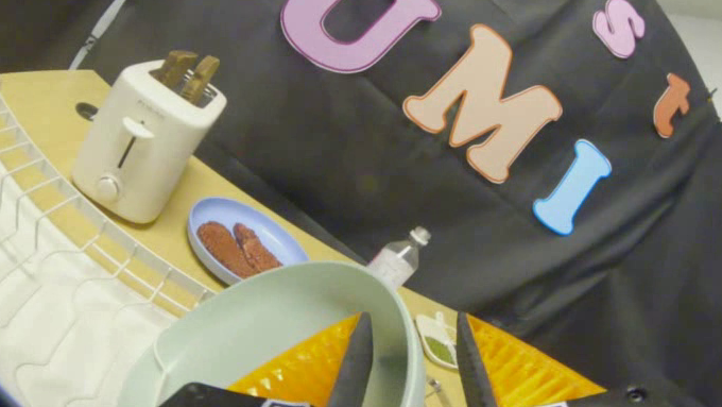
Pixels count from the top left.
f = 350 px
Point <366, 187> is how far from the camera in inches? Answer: 33.4 inches.
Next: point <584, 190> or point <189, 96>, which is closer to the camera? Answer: Point <189, 96>.
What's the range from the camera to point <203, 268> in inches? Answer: 16.8 inches.
